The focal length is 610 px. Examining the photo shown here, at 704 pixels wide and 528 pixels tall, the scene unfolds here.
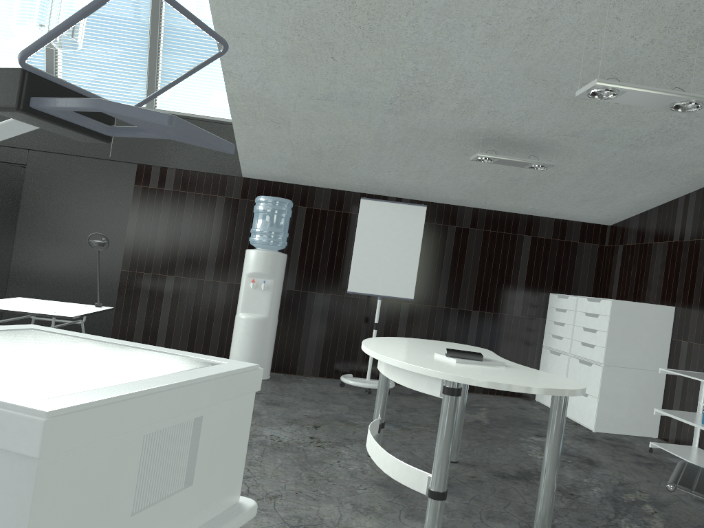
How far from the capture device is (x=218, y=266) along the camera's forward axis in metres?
6.29

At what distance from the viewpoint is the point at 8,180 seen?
6.14 m

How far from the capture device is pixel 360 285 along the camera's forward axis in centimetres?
604

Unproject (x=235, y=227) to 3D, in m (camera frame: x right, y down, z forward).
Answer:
(-1.21, -0.37, 6.31)

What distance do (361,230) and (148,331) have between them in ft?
7.87

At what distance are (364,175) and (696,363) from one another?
3304mm

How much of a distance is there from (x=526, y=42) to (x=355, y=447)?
8.77ft

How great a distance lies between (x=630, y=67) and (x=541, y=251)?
332 cm

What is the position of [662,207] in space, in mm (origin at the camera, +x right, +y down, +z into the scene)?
(2949, -539, 5793)

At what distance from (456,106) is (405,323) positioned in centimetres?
285

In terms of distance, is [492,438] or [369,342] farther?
[492,438]

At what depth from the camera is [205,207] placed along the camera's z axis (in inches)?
247

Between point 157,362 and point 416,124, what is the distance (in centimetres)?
382

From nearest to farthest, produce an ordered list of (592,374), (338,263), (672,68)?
(672,68) < (592,374) < (338,263)

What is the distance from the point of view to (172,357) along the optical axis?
1101mm

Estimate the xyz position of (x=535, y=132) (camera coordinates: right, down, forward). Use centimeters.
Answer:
(135, -97, 449)

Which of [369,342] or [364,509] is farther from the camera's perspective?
[369,342]

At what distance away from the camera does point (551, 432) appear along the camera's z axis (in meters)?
2.77

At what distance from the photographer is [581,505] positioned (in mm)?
3388

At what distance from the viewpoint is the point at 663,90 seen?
2842 mm

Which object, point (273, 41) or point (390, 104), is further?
point (390, 104)

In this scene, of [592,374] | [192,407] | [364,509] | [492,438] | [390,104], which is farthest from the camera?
[592,374]

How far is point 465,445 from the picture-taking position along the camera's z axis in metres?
4.38
